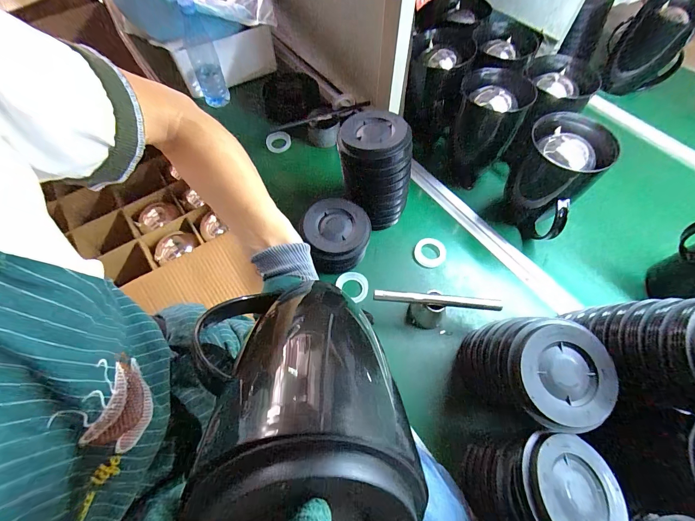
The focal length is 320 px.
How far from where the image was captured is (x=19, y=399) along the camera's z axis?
19.4 cm

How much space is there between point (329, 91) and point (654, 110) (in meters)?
0.893

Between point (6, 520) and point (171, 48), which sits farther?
point (171, 48)

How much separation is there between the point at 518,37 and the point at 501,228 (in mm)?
465

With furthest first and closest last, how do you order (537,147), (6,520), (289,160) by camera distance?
(289,160) → (537,147) → (6,520)

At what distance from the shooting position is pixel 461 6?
2.360ft

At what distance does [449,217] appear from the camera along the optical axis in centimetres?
64.8

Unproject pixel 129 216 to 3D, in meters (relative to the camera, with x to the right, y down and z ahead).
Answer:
(-0.520, -0.107, 0.753)

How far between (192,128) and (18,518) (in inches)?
12.85

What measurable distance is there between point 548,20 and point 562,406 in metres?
1.033

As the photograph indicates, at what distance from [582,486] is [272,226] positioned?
0.437 m

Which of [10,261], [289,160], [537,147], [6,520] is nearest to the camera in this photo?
[10,261]

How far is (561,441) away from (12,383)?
0.492 m

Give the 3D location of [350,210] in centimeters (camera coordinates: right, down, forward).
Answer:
(0.6, -8.8, 55.1)

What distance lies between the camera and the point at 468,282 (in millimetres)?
592

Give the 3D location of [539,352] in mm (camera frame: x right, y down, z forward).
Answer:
(224, 107, 369)

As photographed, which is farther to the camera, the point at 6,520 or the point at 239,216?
the point at 239,216

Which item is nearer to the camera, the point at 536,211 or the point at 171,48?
the point at 536,211

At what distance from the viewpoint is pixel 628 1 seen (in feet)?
3.645

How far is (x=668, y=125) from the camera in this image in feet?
2.867

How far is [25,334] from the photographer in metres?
0.183

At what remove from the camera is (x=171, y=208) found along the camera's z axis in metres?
0.761

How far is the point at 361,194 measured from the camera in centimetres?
58.3
